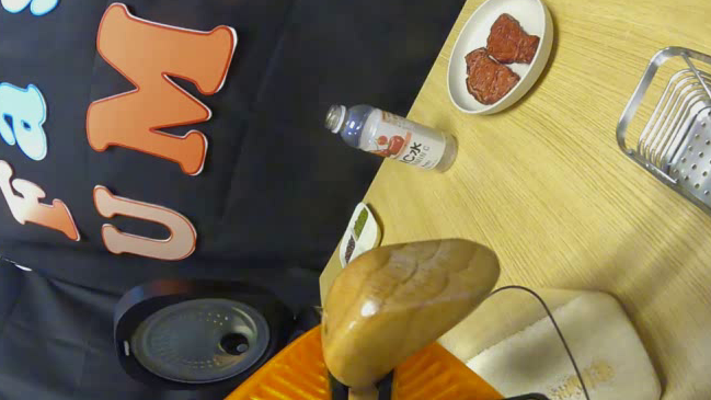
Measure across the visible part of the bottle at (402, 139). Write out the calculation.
Physical span ≈ 19.0 cm
Edge pixels: (326, 114), (454, 157)
Apparent span = √((454 − 326)² + (157 − 114)²) = 135 px
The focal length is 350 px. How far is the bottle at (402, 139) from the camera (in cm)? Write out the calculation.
Depth = focal length × physical span / apparent span = 350 × 19.0 / 135 = 49.3 cm
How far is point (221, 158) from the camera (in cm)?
73.4
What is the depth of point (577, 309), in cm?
21.3
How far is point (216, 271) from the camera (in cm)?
90.4
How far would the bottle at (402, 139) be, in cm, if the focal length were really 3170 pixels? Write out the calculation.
Depth = focal length × physical span / apparent span = 3170 × 19.0 / 135 = 446.1 cm
